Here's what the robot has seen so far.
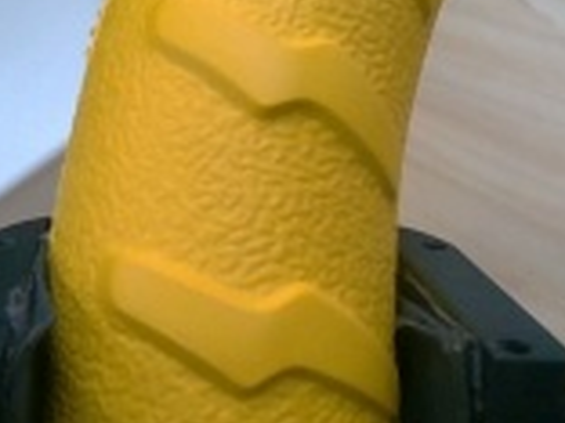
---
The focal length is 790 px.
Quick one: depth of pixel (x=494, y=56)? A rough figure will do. 17 inches
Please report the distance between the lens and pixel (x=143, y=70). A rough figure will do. 3 inches
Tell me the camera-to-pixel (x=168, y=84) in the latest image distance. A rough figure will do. 3 inches
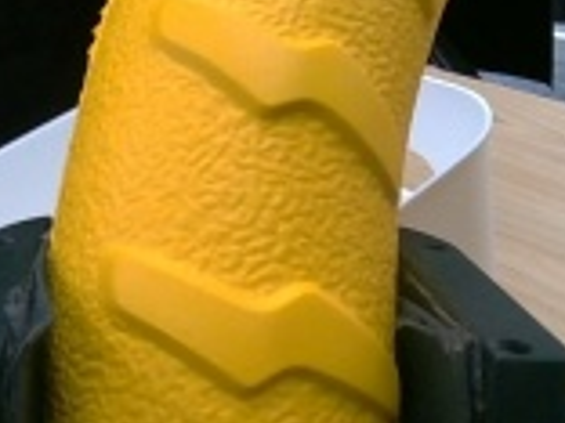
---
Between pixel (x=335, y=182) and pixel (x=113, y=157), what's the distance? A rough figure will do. 1 inch
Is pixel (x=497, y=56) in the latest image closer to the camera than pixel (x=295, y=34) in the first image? no
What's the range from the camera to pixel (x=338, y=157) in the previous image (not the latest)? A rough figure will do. 3 inches
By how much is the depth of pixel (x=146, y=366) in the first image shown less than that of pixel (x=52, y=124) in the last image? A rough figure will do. 12 inches
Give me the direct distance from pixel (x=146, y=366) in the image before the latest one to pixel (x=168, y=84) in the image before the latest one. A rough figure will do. 1 inch
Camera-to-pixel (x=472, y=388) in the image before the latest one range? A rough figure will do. 3 inches
